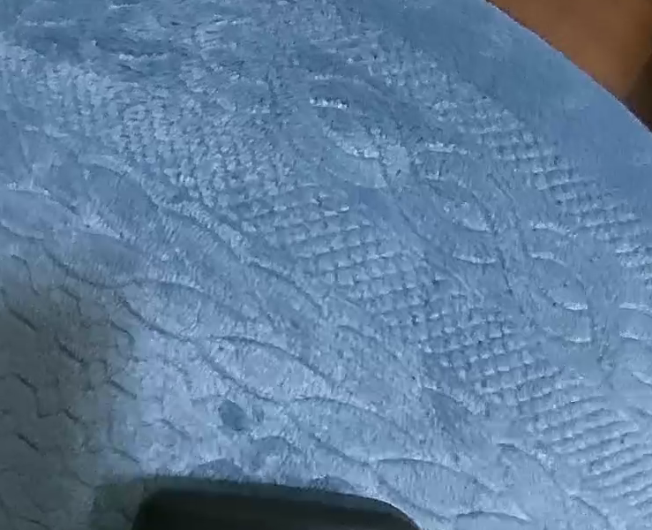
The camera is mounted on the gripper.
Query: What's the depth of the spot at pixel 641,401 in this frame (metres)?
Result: Roughly 0.111 metres.
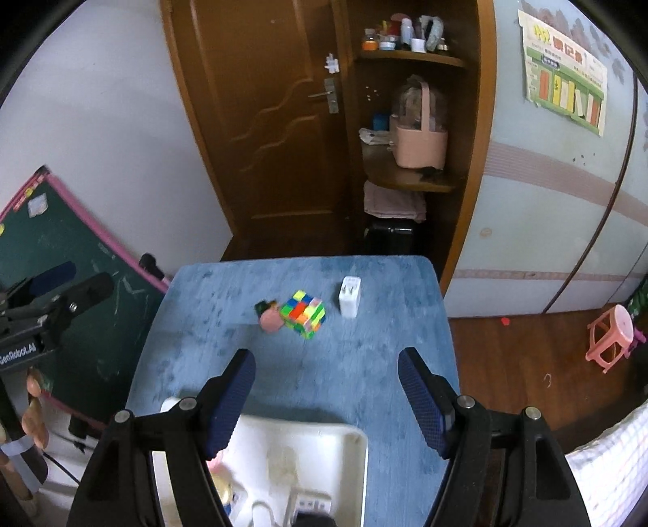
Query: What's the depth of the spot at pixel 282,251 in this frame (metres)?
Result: Roughly 1.556 metres.
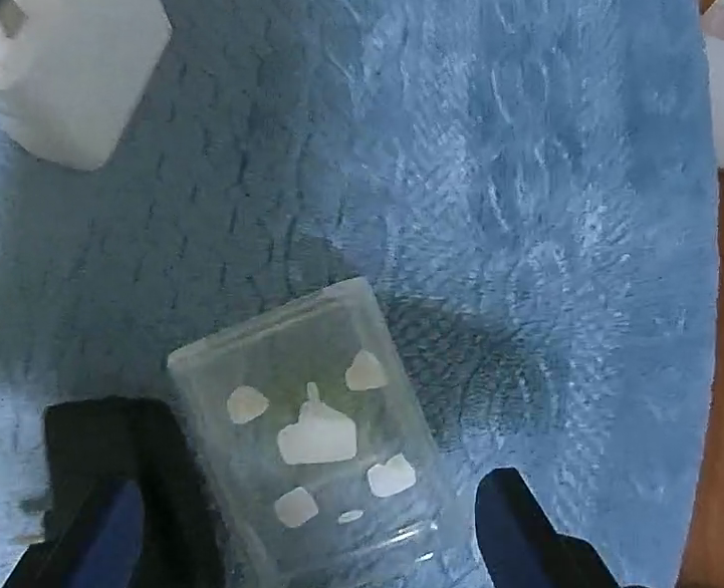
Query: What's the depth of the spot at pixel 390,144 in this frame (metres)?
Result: Roughly 0.152 metres.
